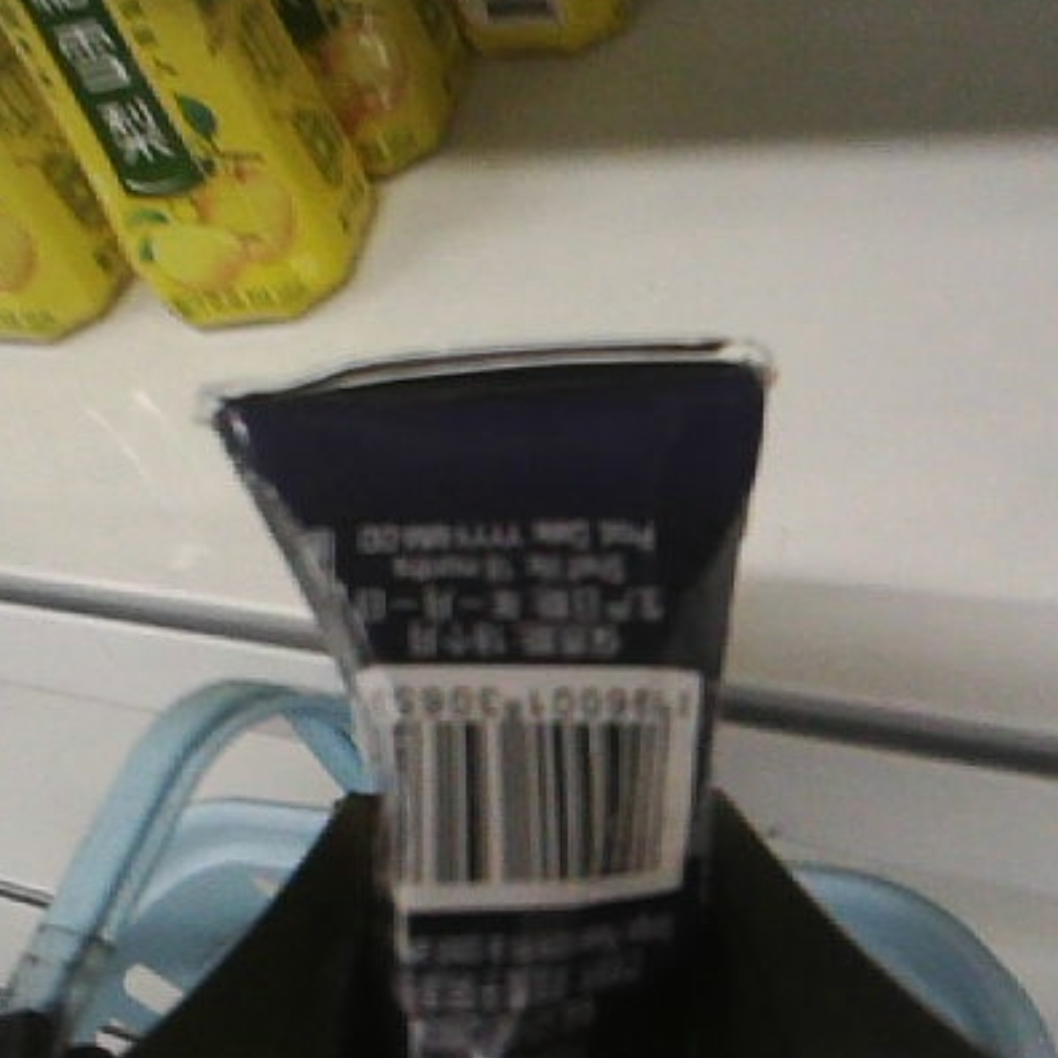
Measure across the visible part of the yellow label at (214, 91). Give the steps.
True size: about 6.1 cm
Endpoints: (84, 164), (292, 48)
Size in pixels = sqrt((292 - 84)^2 + (164 - 48)^2) = 238 px
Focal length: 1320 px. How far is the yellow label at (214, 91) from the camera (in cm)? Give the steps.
Distance = focal length * true size / size in pixels = 1320 * 6.1 / 238 = 33.8 cm
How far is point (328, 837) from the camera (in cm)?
10.5
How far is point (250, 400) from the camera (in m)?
0.09
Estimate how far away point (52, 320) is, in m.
0.38
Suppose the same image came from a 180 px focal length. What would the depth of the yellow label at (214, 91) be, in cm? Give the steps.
Distance = focal length * true size / size in pixels = 180 * 6.1 / 238 = 4.6 cm
